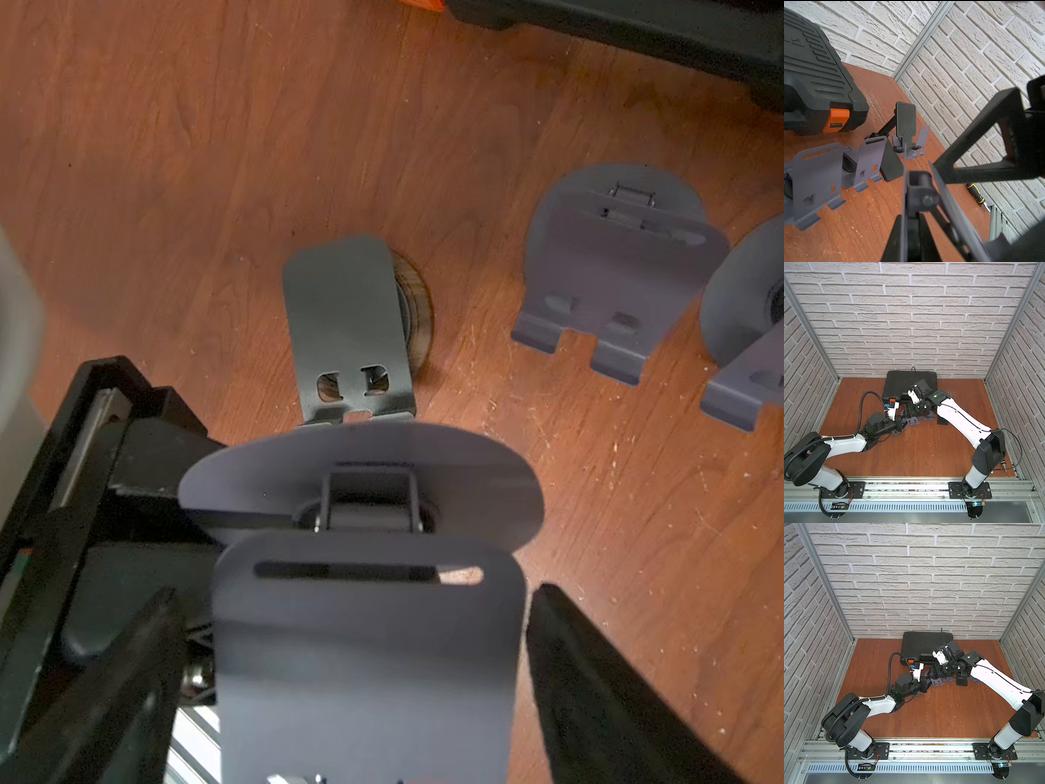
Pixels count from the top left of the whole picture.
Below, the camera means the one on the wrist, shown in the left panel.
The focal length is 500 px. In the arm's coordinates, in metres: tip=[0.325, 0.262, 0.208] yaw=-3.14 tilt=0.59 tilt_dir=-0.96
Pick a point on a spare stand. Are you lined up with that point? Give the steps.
Spare stand: at (352, 321)
Spot straight below the gripper: (362, 617)
Error right in the image ≈ -0.073 m
Error up in the image ≈ 0.058 m
Image right, in the arm's axes = (cos(yaw), sin(yaw)) = (cos(-3.14), sin(-3.14)) = (-1.000, -0.002)
Image up, in the arm's axes = (-sin(yaw), cos(yaw)) = (0.002, -1.000)
Move = error right × image right + error up × image up = -0.073 × (-1.000, -0.002) + 0.058 × (0.002, -1.000) = (0.073, -0.058) m
Target = tip + move = (0.325, 0.262) + (0.073, -0.058) = (0.398, 0.204) m
Length of the move = √(0.073² + (-0.058)²) = 0.093 m
Lined up (within 0.02 m)? 0.093 ≥ 0.02, so no
